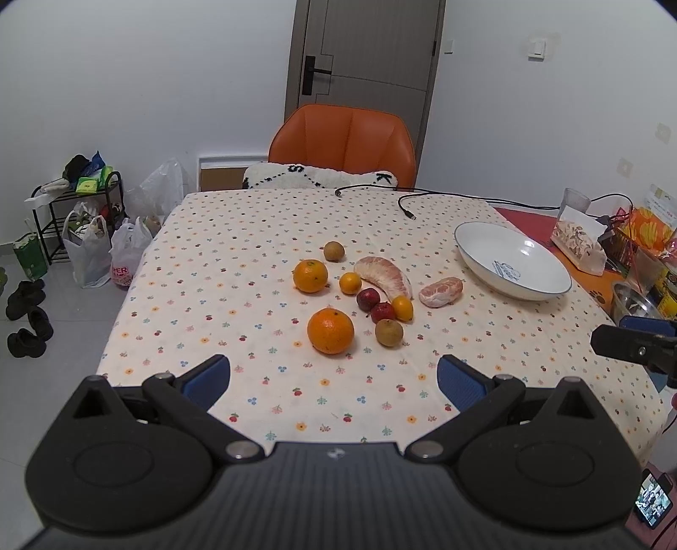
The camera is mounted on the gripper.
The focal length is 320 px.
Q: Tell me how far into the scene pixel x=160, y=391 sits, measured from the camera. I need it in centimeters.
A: 8.0 centimeters.
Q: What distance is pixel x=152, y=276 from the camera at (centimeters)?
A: 34.7 centimeters.
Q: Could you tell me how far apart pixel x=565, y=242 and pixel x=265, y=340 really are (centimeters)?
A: 65.6 centimeters.
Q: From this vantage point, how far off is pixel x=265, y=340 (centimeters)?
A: 29.2 centimeters.
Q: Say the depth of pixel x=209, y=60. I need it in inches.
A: 50.8 inches.
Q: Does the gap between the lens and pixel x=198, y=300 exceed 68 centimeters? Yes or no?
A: No.
